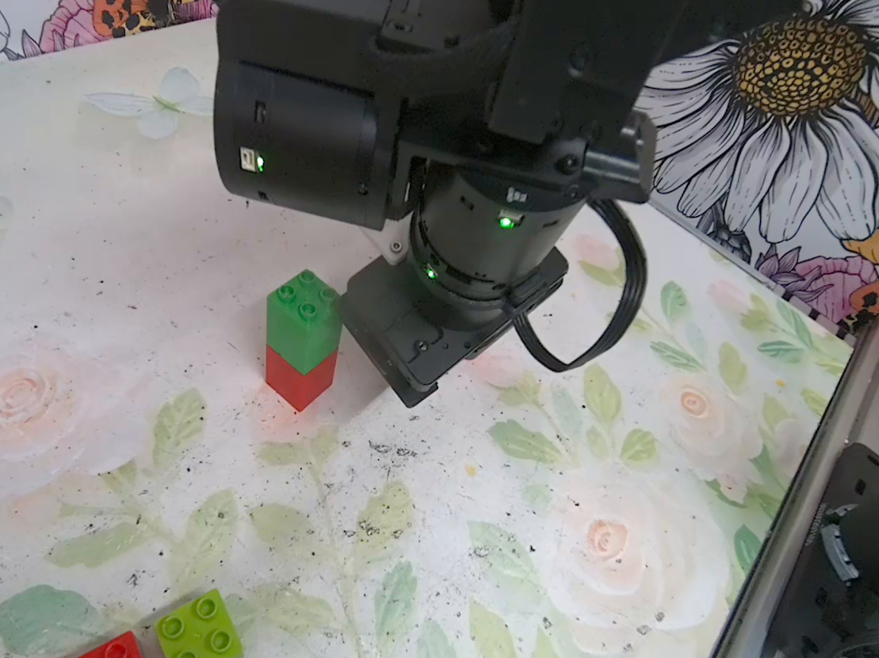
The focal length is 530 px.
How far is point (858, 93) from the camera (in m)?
0.48
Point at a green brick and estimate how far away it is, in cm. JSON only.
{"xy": [301, 314], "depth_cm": 28.8}
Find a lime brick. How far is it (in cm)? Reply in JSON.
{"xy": [198, 643], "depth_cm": 24.3}
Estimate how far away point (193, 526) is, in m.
0.29
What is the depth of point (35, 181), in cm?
40.6
